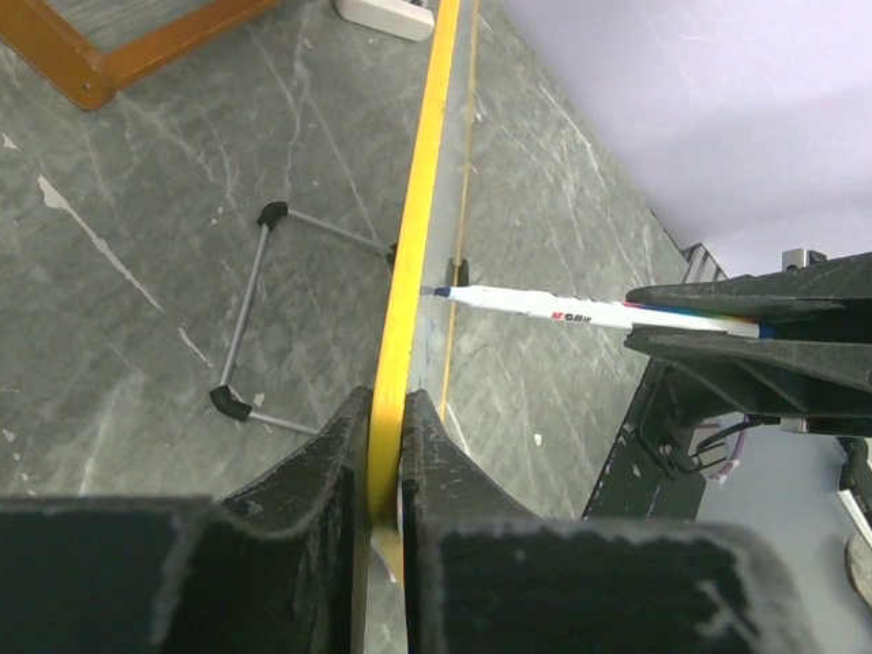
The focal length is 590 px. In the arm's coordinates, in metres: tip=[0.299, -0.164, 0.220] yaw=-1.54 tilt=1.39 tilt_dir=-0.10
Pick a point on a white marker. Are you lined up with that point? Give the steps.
White marker: at (526, 303)
Where the gripper would land if lowered straight down: (172, 510)
Error right in the picture: about 0.060 m
Error up in the picture: about 0.050 m
Picture right, in the arm's axes = (cos(yaw), sin(yaw)) = (cos(-1.54), sin(-1.54)) = (0.031, -1.000)
Picture up, in the arm's axes = (-sin(yaw), cos(yaw)) = (1.000, 0.031)
Move = error right * picture right + error up * picture up = 0.060 * (0.031, -1.000) + 0.050 * (1.000, 0.031) = (0.052, -0.058) m
New position = tip + move = (0.299, -0.164) + (0.052, -0.058) = (0.351, -0.222) m
Distance to move = sqrt(0.052^2 + (-0.058)^2) = 0.078 m
Lined up (within 0.02 m)? 0.078 >= 0.02, so no
